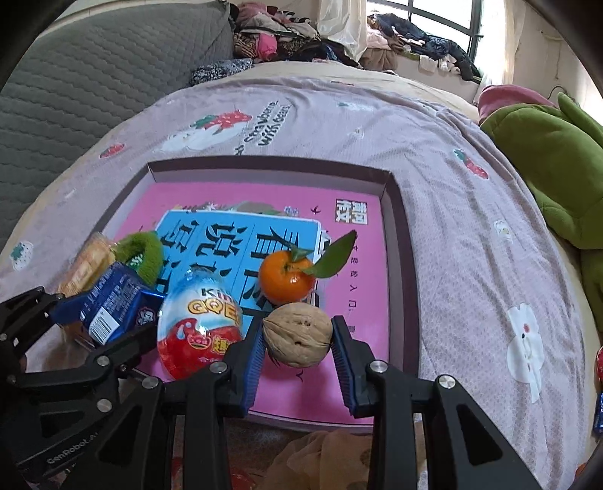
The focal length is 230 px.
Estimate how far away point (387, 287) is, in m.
0.167
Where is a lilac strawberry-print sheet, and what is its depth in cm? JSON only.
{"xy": [455, 179], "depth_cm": 25.6}
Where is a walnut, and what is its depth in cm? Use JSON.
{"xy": [298, 330], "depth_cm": 10.1}
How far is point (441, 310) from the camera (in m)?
0.159
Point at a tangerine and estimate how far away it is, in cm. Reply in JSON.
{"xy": [283, 281], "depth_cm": 14.4}
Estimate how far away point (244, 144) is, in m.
0.294
